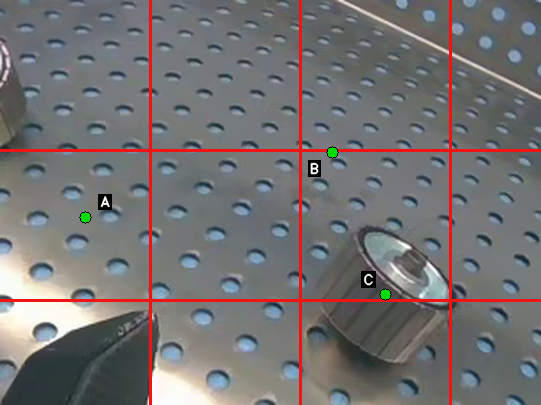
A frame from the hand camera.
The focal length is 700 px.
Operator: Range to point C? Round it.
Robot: ~0.20 meters
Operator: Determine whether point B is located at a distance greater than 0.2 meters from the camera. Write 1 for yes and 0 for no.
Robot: 1
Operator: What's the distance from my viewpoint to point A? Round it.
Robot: ~0.24 meters
